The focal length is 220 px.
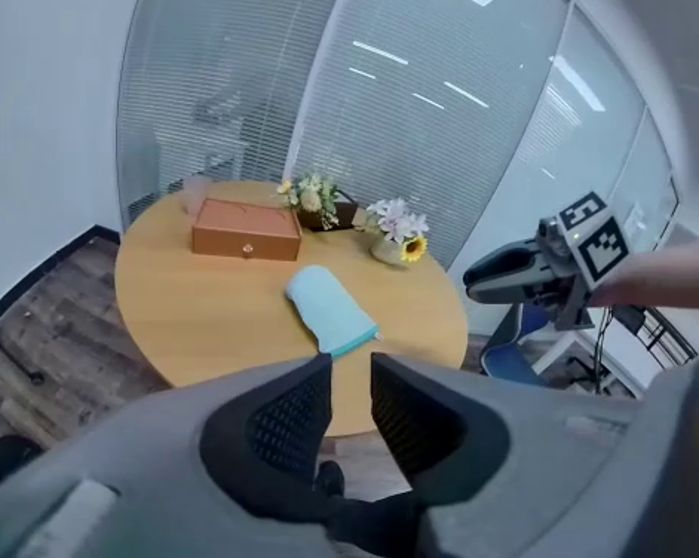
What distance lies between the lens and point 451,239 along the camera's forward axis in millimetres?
1296

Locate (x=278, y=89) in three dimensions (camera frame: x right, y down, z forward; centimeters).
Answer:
(-33.7, -84.6, 77.8)

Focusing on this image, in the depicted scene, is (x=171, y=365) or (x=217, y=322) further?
(x=217, y=322)

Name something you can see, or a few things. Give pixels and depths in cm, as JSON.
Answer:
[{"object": "pouch", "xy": [327, 306], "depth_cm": 44.4}]

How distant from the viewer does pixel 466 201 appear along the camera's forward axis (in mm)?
1136

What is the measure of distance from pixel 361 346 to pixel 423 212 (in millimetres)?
981

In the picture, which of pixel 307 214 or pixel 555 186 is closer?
pixel 307 214

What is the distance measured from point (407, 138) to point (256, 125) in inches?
29.26

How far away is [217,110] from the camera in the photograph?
81.3 cm

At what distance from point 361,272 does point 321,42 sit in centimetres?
99.6

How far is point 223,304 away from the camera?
0.40 meters

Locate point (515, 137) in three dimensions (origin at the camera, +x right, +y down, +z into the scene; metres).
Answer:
(0.918, -0.750, 0.894)

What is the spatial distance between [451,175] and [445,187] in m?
0.07

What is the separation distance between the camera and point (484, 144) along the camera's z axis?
36.71 inches

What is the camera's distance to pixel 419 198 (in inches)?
44.26

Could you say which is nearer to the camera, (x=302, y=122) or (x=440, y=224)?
(x=302, y=122)

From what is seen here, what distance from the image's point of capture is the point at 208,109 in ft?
2.63

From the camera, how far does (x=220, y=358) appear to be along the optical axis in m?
0.32
